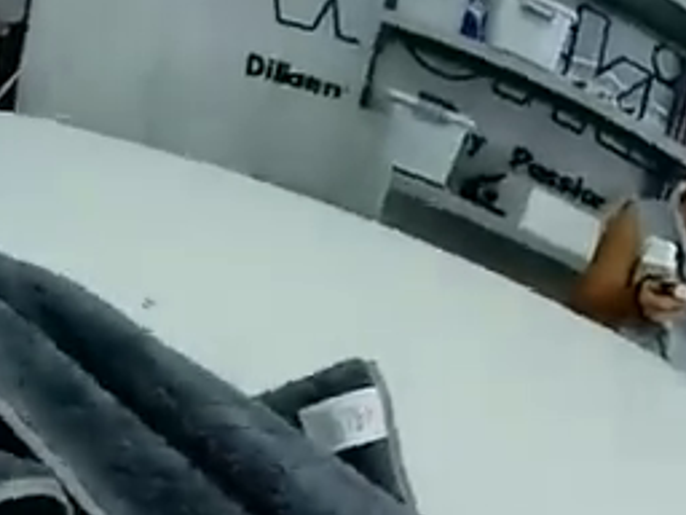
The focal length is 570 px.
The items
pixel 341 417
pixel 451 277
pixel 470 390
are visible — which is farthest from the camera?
pixel 451 277

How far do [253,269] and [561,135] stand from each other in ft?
7.17

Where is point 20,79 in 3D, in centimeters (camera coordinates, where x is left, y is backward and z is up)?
(155.6, -243.9, 97.2)

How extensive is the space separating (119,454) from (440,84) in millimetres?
2346

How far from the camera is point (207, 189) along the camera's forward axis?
827mm

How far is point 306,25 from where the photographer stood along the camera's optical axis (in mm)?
2369

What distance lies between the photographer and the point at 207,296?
49.1 centimetres

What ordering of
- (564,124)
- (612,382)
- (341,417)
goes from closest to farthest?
(341,417) → (612,382) → (564,124)

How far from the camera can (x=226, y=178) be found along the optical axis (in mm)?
923

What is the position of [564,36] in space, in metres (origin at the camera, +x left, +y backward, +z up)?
(-0.815, -1.751, 0.752)

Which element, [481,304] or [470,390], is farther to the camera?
[481,304]

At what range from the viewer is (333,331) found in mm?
515

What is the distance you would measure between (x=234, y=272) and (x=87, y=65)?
2365 mm

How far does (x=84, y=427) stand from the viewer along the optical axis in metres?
0.23

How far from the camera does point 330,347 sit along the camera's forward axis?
1.589 feet

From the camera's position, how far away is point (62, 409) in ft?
0.76

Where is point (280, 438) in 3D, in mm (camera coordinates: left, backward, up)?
(28, -264, -88)

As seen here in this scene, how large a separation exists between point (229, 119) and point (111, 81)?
0.61 m

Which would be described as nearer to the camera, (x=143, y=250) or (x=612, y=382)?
(x=143, y=250)

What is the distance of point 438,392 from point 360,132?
2.06m

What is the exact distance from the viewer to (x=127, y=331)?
0.28 m

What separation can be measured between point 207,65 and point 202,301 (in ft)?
7.26

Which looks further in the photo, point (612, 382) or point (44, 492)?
point (612, 382)
